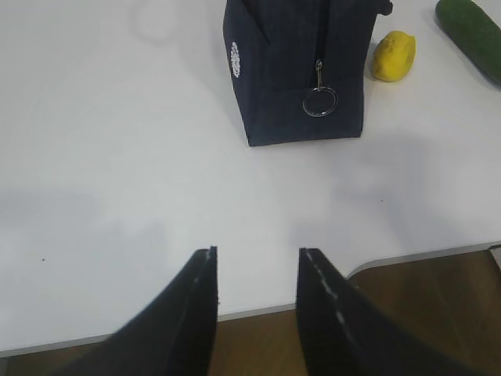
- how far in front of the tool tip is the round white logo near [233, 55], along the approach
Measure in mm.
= 317
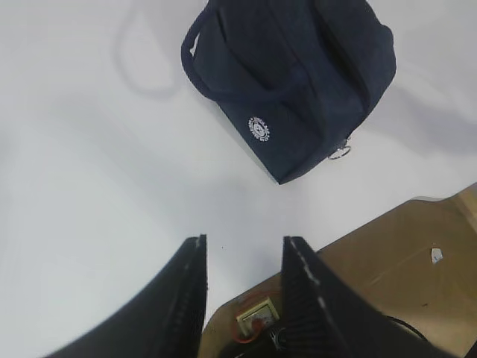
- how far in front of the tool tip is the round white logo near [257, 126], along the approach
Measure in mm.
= 337
